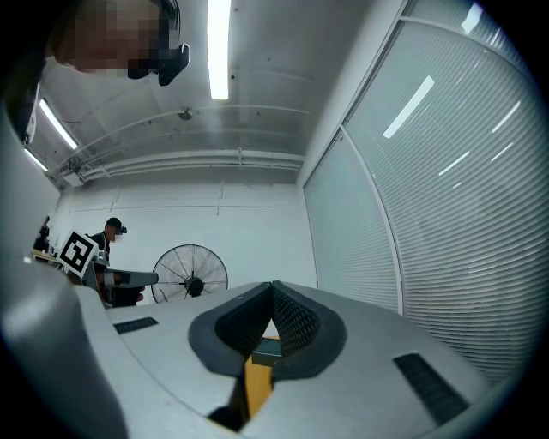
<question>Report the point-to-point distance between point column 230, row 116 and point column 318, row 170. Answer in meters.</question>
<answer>2.00 m</answer>
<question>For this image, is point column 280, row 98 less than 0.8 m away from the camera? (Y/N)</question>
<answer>N</answer>
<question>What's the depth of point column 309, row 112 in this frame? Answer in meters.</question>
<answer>1.56 m</answer>
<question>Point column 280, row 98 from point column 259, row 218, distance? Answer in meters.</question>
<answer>2.12 m</answer>
